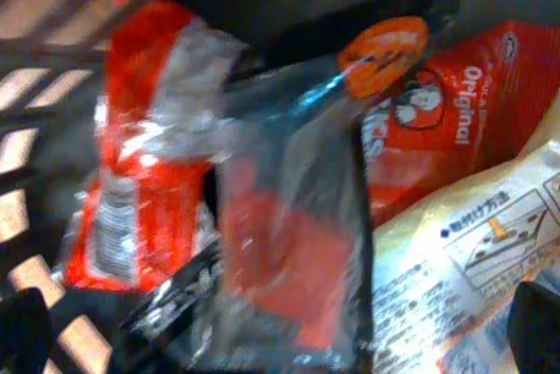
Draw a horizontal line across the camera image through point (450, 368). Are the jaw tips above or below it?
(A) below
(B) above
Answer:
(B)
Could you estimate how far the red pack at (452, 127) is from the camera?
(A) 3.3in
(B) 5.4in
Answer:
(B)
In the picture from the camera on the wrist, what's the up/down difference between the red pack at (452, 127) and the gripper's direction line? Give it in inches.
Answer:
0.6in up
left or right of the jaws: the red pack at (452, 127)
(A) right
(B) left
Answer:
(A)
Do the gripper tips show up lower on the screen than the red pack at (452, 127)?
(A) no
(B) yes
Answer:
(B)
